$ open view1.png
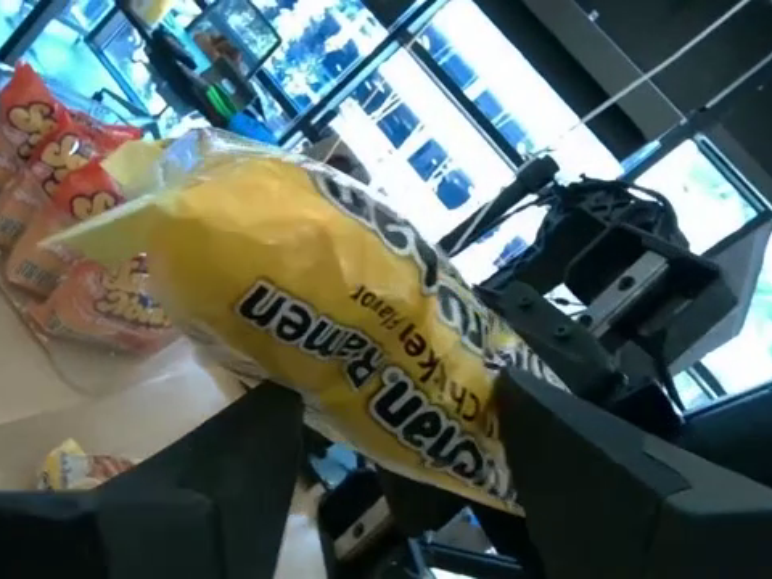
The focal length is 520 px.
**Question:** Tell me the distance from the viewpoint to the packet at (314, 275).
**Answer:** about 79 mm

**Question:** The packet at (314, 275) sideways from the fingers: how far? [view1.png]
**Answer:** left 16 mm

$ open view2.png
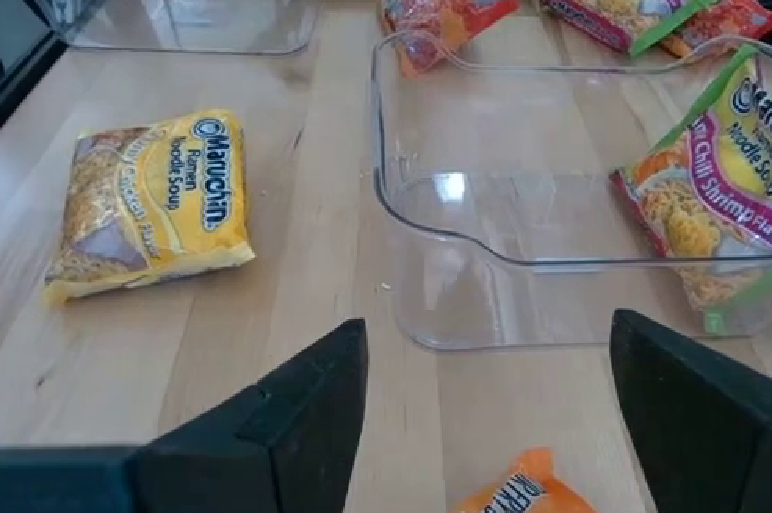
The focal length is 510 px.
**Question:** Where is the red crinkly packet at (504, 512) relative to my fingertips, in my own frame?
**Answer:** right 19 mm / down 105 mm / forward 56 mm

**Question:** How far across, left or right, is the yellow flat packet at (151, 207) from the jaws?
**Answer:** left 170 mm

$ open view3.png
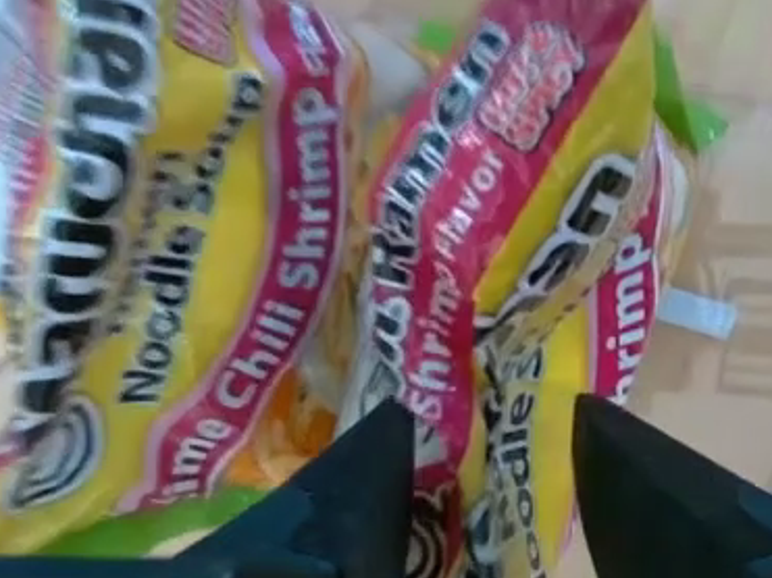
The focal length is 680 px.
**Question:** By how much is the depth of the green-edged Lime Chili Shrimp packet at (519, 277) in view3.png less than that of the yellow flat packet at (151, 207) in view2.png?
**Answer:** 198 mm

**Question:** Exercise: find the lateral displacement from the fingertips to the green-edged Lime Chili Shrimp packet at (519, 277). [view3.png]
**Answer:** right 2 mm

